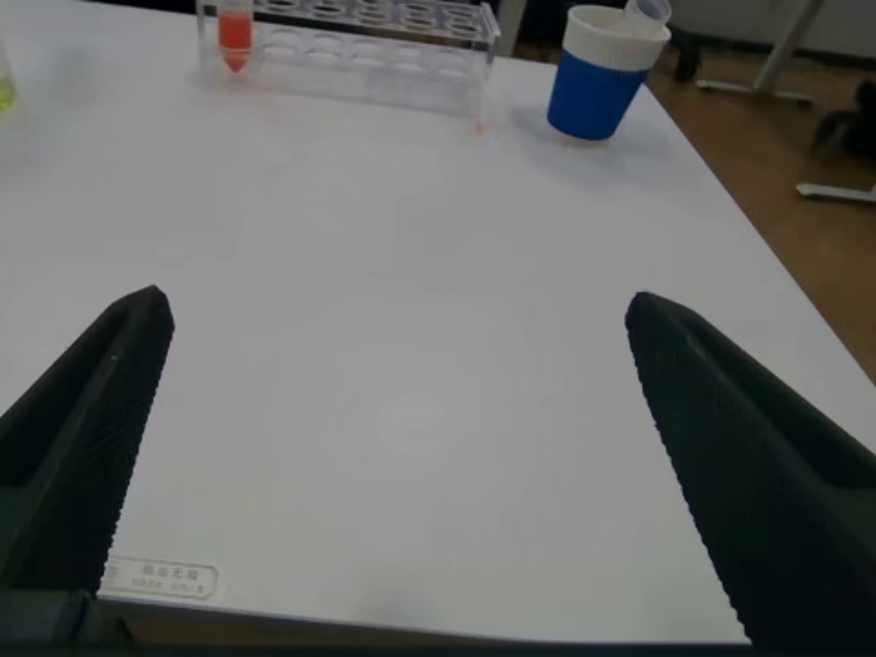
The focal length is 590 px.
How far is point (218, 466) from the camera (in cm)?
25.0
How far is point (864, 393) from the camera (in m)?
0.327
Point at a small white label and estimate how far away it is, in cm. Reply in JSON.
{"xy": [134, 575], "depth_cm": 21.4}
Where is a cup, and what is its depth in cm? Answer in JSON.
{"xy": [608, 53], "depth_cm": 44.2}
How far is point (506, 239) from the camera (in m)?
0.391
